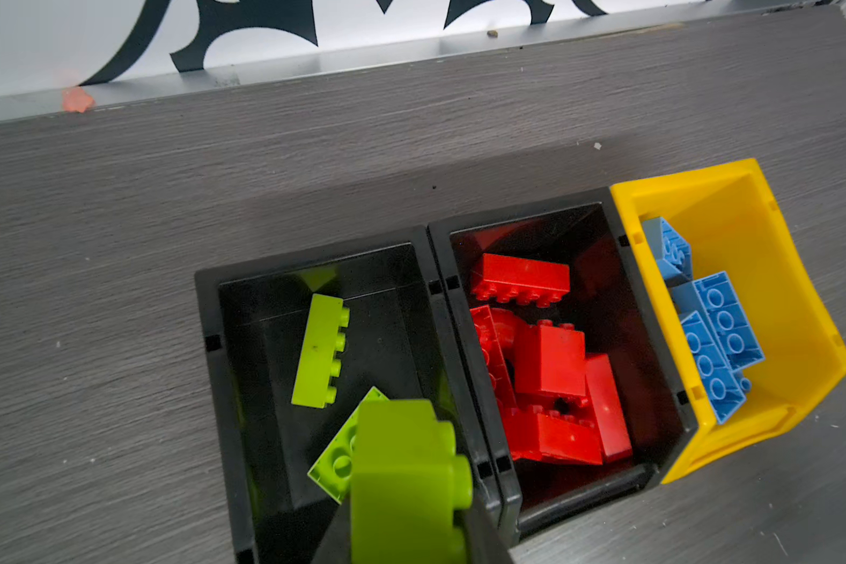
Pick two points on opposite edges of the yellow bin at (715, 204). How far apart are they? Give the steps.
True size ≈ 18.3 cm
Opposite edges: (709, 167), (760, 440)
Size in pixels = √((760 − 709)² + (440 − 167)²) = 278 px
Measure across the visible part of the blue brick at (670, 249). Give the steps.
True size ≈ 5.1 cm
Opposite edges: (657, 217), (684, 282)
Size in pixels = √((684 − 657)² + (282 − 217)²) = 70 px
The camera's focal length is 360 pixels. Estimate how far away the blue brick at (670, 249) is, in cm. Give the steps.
Distance from the camera = focal length × true size ÷ size in pixels = 360 × 5.1 ÷ 70 = 26.2 cm
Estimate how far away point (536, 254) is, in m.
0.29
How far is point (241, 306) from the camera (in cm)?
21.1
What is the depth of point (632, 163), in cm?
33.4
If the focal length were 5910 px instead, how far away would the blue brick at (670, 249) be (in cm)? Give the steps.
Distance from the camera = focal length × true size ÷ size in pixels = 5910 × 5.1 ÷ 70 = 430.6 cm
